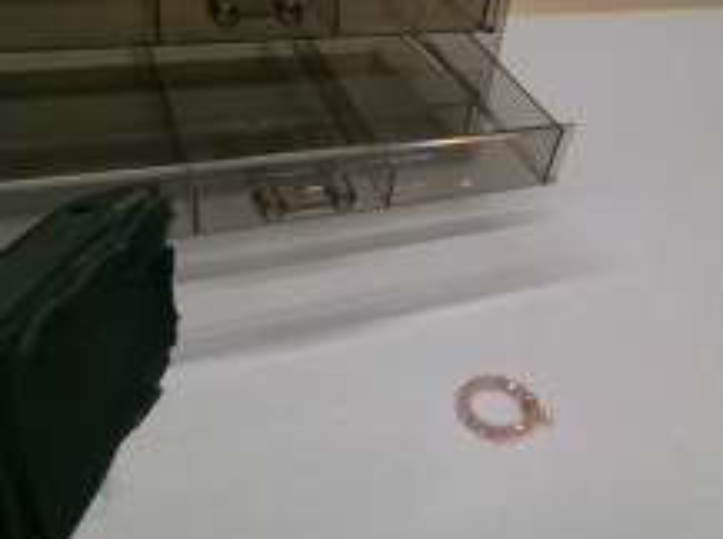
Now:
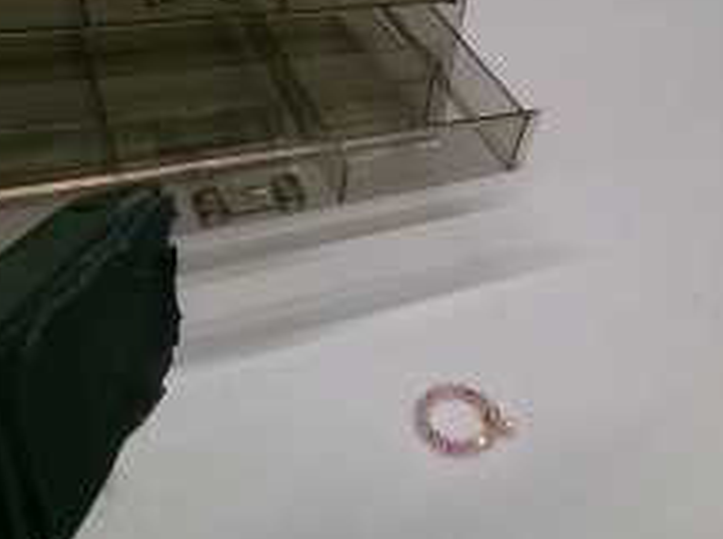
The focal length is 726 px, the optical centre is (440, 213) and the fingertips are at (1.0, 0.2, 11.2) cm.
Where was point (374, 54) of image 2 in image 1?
[415, 85]
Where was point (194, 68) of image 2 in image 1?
[254, 84]
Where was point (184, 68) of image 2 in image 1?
[244, 86]
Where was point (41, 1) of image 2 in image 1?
[121, 20]
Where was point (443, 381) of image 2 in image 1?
[484, 372]
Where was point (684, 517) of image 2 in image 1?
[717, 504]
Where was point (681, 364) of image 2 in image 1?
[713, 366]
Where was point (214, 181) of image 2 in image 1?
[271, 177]
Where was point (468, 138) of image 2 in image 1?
[504, 149]
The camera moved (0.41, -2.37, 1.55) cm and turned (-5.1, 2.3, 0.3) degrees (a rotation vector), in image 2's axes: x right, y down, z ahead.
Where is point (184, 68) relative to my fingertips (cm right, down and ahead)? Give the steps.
Same point in image 1: (244, 86)
Lens distortion: small
Without the rotation = (244, 86) rotated by (5.1, -2.3, -0.3) degrees = (207, 17)
Shift in y = 17 − 68 = -51 px
Pixels from centre = 17 − 213 = -196 px
Depth = (focal length × move down − pixels from centre × move ahead) ÷ shift = (726 × (-2.37) − (-196) × 1.55) ÷ (-51) = (-1720.62 − (-303.8)) ÷ (-51) = -1416.82 ÷ (-51) = 27.8 cm
Right of the camera = (x − centre x) × depth ÷ focal length = (184 − 440) × 27.8 ÷ 726 = -9.8 cm
Down from the camera = (y − centre y) × depth ÷ focal length = (68 − 213) × 27.8 ÷ 726 = -5.6 cm
Offset = (right, down, depth) − fingertips = (-9.8, -5.6, 27.8) − (1.0, 0.2, 11.2) = (-10.8, -5.8, 16.6) cm
Would closing now pinch that exact spot? no
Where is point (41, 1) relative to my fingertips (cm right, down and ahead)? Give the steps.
Same point in image 1: (121, 20)
Lens distortion: small
Without the rotation = (121, 20) rotated by (5.1, -2.3, -0.3) degrees = (75, -54)
Shift in y = -54 − 1 = -55 px
Pixels from centre = -54 − 213 = -267 px
Depth = (focal length × move down − pixels from centre × move ahead) ÷ shift = (726 × (-2.37) − (-267) × 1.55) ÷ (-55) = (-1720.62 − (-413.85)) ÷ (-55) = -1306.77 ÷ (-55) = 23.8 cm
Right of the camera = (x − centre x) × depth ÷ focal length = (41 − 440) × 23.8 ÷ 726 = -13.1 cm
Down from the camera = (y − centre y) × depth ÷ focal length = (1 − 213) × 23.8 ÷ 726 = -6.9 cm
Offset = (right, down, depth) − fingertips = (-13.1, -6.9, 23.8) − (1.0, 0.2, 11.2) = (-14.1, -7.1, 12.6) cm
Would closing now pinch that exact spot? no
